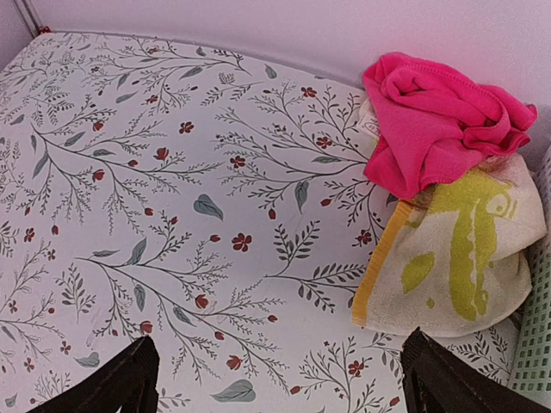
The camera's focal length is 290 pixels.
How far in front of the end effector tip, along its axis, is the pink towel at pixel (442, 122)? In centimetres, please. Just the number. 19.0
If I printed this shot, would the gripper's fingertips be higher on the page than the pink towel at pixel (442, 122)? no
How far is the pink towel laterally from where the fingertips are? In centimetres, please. right: 15.8
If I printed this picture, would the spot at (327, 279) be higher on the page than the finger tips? yes
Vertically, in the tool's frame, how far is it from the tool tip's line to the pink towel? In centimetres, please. up: 5.5
